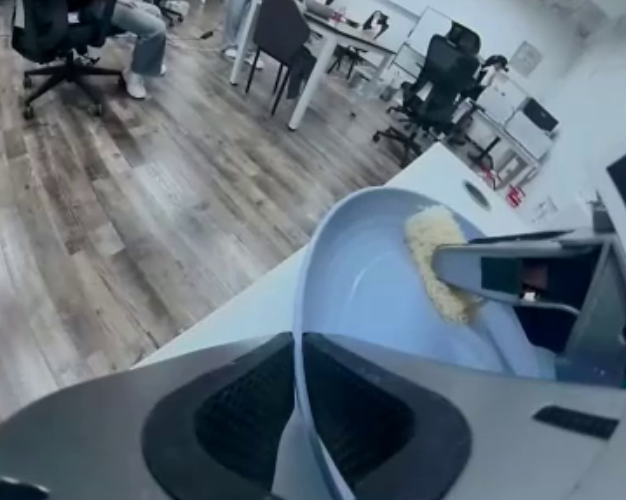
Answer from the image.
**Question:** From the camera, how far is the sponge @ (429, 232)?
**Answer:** 20.0 centimeters from the camera.

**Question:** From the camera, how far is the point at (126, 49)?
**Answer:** 144.5 centimeters from the camera.

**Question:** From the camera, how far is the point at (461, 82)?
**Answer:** 166.3 centimeters from the camera.

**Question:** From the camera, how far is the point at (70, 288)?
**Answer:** 65.0 centimeters from the camera.

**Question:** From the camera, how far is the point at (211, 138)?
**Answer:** 131.5 centimeters from the camera.

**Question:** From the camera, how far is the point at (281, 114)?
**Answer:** 181.6 centimeters from the camera.

